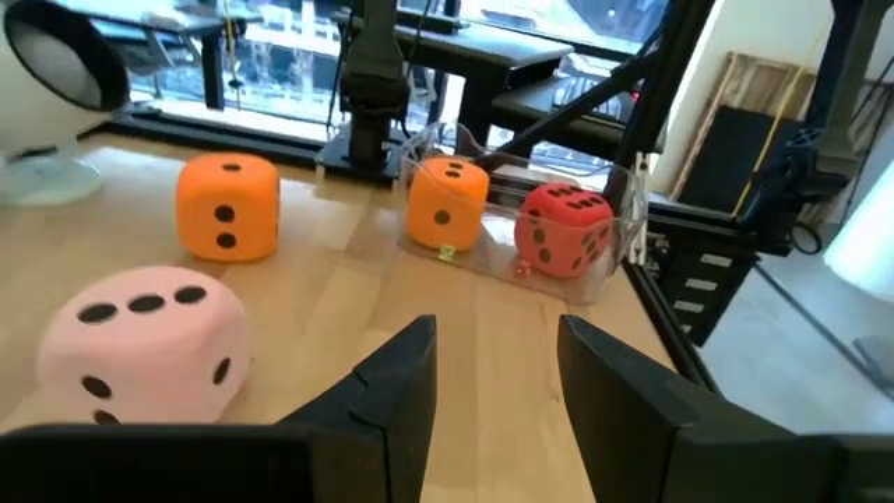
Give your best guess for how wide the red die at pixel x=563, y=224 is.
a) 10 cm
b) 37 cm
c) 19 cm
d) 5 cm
a)
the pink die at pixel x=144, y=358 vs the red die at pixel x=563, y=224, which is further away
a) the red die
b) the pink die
a)
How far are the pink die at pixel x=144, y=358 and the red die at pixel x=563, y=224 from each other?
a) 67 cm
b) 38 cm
b)
